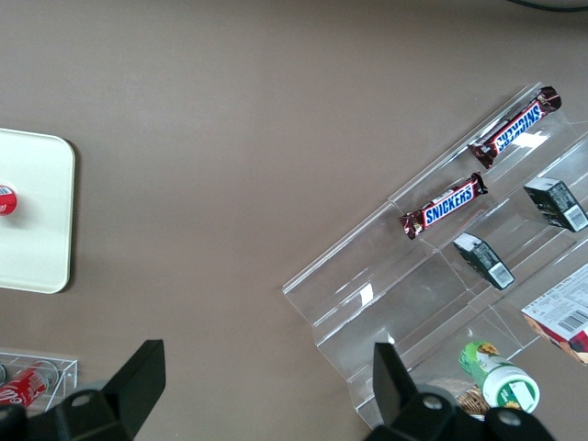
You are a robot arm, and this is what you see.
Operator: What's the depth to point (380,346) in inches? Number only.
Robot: 5
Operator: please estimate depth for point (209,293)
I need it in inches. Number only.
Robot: 24
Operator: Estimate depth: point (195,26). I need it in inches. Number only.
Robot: 22
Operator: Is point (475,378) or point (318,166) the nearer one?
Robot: point (475,378)
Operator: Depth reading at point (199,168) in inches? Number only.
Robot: 23
